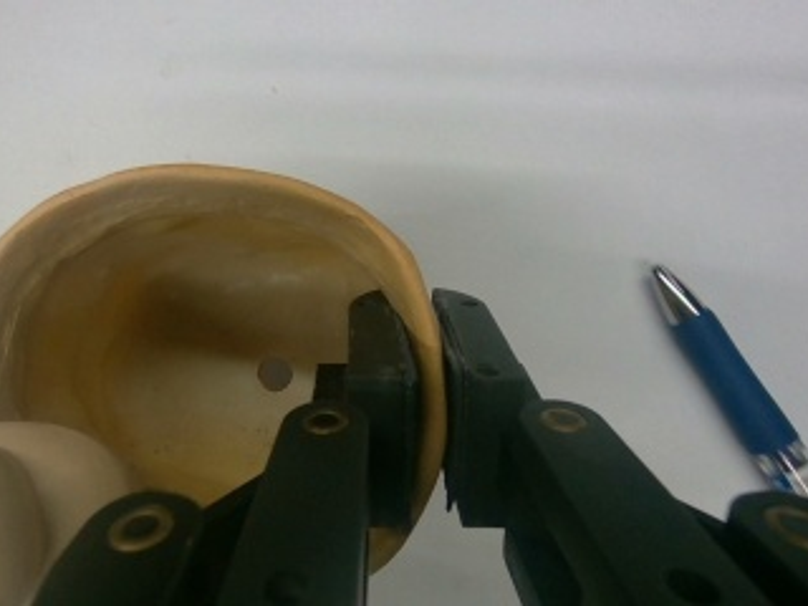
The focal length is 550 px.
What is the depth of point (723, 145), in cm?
15.7
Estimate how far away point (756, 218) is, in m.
0.152
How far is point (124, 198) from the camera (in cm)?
9.7
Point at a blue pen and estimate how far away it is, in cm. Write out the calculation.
Position in the image: (730, 385)
Opposite edges: (717, 405), (759, 378)
Size in the image = √((759 - 717)² + (405 - 378)²) = 50 px
Actual size ≈ 1.2 cm
Depth = focal length · actual size / size in the image = 550 · 1.2 / 50 = 13.2 cm
